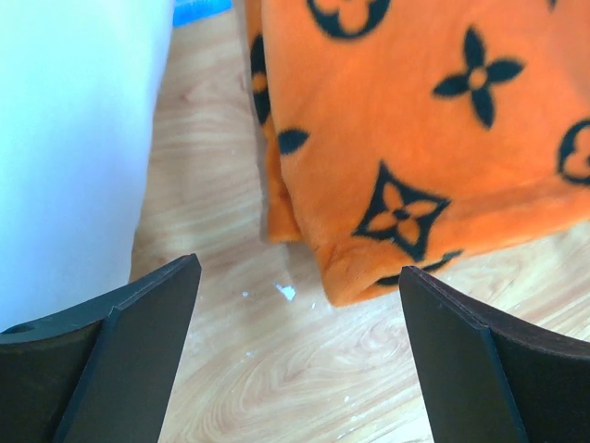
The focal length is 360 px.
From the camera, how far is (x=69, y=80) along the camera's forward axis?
0.12 m

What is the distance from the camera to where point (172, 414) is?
0.23m

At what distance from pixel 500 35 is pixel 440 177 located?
0.09 m

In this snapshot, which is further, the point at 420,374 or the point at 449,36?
the point at 449,36

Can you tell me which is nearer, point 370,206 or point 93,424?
point 93,424

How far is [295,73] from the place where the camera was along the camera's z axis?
21.6 cm

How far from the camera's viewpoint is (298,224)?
0.23 meters

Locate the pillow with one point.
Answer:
(73, 138)

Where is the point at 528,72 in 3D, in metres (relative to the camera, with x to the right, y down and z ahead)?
(0.144, -0.092, 0.219)

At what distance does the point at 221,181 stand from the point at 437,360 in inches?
7.10

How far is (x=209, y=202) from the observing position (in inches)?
9.60

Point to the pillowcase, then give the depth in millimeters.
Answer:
[406, 138], 219 millimeters

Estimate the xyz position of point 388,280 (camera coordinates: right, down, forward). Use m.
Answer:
(0.058, 0.037, 0.224)

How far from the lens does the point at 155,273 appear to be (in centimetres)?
12.2

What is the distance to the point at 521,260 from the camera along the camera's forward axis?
0.28 metres

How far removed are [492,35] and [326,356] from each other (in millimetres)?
231

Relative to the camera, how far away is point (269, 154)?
236 mm

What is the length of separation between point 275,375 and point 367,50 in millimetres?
215

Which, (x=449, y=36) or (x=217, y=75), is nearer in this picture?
(x=449, y=36)
